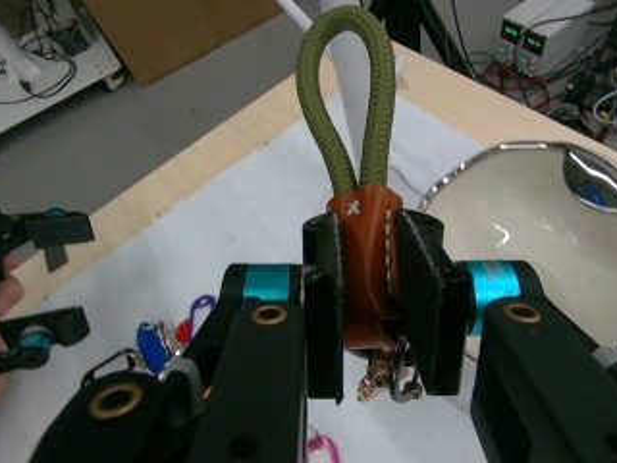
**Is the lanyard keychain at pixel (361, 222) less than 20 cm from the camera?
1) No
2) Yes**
2

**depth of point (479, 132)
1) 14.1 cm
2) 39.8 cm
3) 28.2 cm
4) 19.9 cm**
2

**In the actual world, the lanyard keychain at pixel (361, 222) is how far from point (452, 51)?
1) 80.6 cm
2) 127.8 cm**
2

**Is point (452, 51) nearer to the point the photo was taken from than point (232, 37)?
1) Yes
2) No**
1

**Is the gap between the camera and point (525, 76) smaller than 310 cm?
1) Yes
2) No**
1

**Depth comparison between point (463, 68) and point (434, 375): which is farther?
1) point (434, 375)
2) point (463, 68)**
2

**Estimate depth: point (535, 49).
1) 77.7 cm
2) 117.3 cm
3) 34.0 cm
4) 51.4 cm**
2

